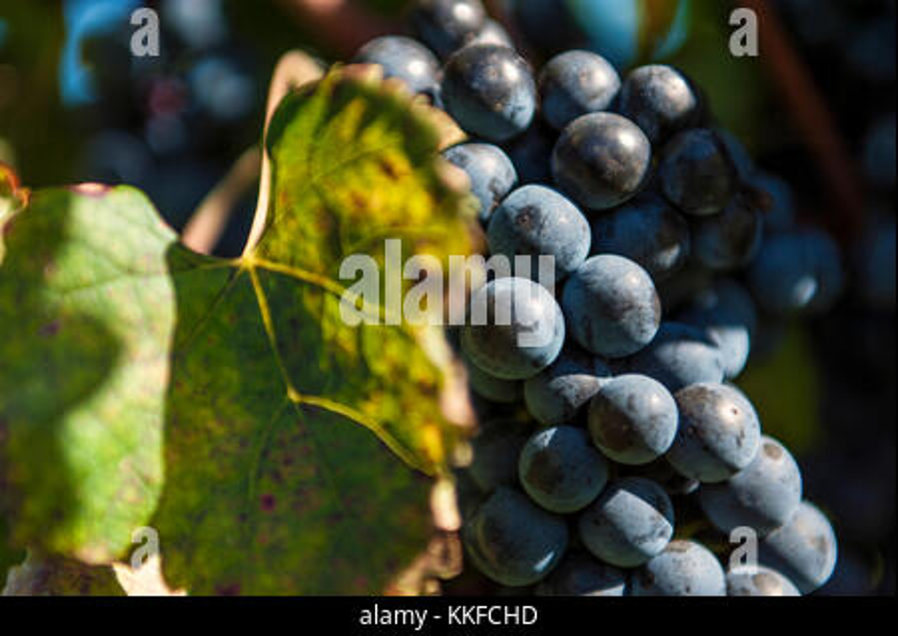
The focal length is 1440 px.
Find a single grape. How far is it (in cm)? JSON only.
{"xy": [539, 230], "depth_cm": 20.2}
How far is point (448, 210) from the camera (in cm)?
20.7
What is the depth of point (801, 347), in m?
0.26
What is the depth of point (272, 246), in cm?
22.0
